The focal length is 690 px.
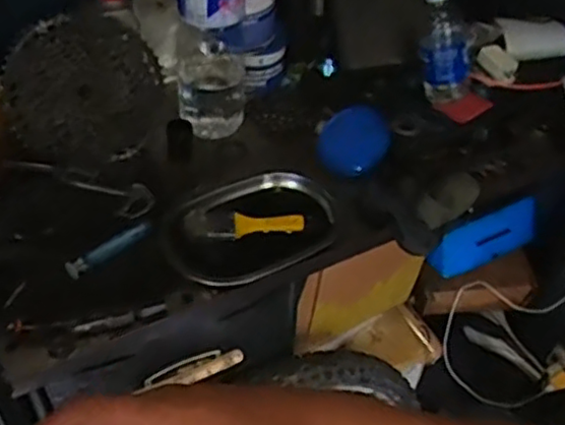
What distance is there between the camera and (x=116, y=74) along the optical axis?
2.948 feet

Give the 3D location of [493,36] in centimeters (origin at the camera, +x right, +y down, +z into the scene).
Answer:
(32.3, -27.0, 104.6)

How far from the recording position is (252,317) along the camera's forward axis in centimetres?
85.2

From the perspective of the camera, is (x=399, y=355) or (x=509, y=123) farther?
(x=399, y=355)

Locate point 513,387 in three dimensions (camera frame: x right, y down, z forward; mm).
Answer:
(465, 353, 1364)

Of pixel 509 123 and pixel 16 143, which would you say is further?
pixel 509 123

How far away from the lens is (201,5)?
0.844 m

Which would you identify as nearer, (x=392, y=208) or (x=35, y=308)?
(x=35, y=308)

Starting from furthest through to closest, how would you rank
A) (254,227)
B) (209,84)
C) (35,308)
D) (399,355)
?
(399,355) → (209,84) → (254,227) → (35,308)

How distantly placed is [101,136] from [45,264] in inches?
7.73

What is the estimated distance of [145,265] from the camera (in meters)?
0.801

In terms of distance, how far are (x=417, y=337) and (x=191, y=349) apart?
1.977 feet

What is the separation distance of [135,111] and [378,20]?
0.372 m

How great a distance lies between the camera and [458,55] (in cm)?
93.9

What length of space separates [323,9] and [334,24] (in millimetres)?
28

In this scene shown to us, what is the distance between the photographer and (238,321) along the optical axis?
0.844 m

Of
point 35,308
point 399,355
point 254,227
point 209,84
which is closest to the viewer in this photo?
point 35,308

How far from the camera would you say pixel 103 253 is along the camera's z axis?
0.809 metres

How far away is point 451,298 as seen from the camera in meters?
1.267

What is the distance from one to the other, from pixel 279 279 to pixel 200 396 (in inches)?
18.41

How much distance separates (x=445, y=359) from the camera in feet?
4.333

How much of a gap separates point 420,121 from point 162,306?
438mm

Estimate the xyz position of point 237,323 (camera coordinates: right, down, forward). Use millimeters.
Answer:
(-55, 136, 845)
